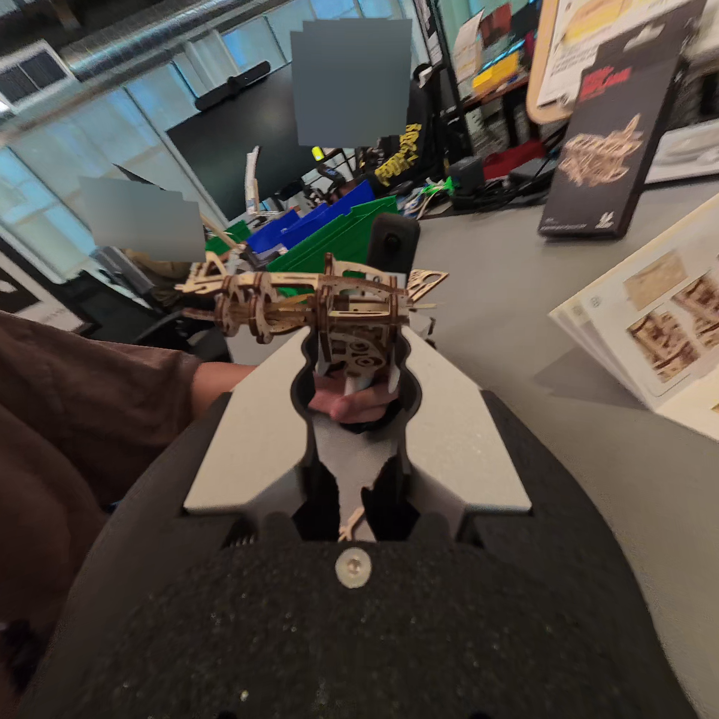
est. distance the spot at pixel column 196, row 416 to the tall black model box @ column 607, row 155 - 59.4 centimeters
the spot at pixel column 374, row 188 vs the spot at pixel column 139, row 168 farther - the spot at pixel column 139, row 168
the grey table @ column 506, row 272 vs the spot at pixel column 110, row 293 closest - the grey table @ column 506, row 272
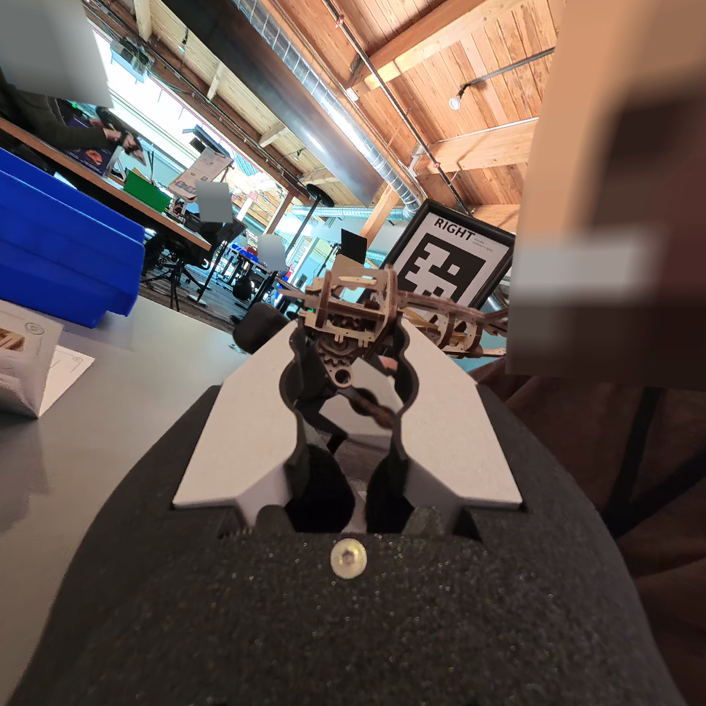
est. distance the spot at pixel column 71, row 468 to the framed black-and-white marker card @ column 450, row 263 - 66.3 centimeters
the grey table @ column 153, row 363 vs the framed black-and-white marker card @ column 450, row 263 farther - the framed black-and-white marker card
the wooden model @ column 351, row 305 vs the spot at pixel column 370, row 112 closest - the wooden model @ column 351, row 305
